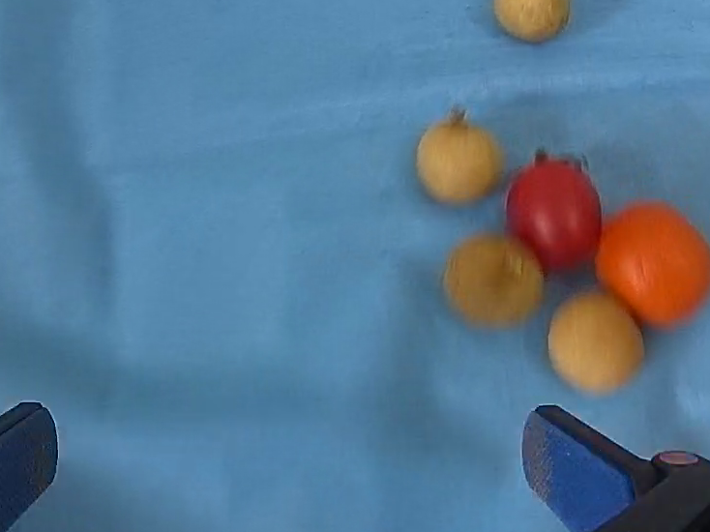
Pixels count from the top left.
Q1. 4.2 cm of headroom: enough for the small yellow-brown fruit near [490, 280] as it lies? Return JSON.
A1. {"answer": true}

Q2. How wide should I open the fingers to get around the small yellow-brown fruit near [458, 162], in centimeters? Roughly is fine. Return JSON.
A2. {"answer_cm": 3}

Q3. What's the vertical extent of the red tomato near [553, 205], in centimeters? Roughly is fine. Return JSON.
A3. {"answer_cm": 2}

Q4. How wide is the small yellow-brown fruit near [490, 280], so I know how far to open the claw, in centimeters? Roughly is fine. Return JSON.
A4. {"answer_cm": 3}

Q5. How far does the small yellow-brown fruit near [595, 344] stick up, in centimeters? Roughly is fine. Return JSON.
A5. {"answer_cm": 2}

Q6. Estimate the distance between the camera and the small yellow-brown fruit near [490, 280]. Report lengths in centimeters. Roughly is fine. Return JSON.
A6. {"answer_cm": 19}

